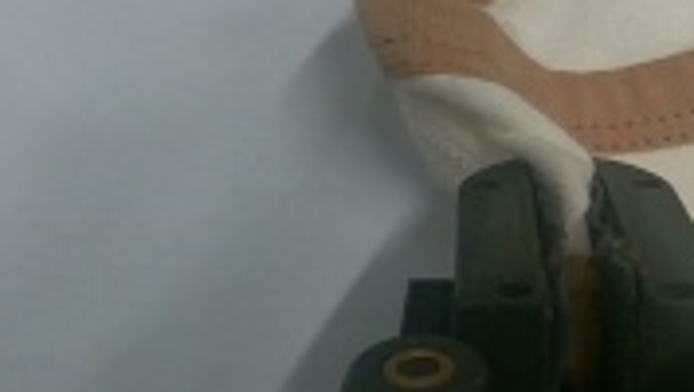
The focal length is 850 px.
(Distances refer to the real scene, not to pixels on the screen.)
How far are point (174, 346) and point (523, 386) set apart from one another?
0.050 metres

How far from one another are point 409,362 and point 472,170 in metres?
0.029

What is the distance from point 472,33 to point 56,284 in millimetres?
61

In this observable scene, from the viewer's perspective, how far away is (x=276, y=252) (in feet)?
0.370

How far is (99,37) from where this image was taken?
12.7 cm

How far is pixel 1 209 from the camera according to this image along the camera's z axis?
0.119 meters

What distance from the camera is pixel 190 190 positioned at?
0.117 meters

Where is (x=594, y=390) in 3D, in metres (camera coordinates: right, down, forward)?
(0.025, 0.020, 0.084)

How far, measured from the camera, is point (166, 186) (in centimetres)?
11.8

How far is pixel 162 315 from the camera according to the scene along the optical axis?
0.111 m

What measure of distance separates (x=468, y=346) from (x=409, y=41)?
0.130 feet

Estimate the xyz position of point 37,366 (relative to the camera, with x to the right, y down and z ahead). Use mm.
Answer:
(-37, 21, 111)

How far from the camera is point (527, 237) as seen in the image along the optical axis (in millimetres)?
83

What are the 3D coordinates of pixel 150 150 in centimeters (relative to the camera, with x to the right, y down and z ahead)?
(-2.6, -0.6, 12.0)

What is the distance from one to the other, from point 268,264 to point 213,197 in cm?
1.2

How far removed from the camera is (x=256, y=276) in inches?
4.40

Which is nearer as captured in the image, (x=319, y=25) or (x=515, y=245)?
(x=515, y=245)

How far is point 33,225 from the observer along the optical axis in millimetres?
118

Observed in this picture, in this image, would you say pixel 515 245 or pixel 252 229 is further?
pixel 252 229
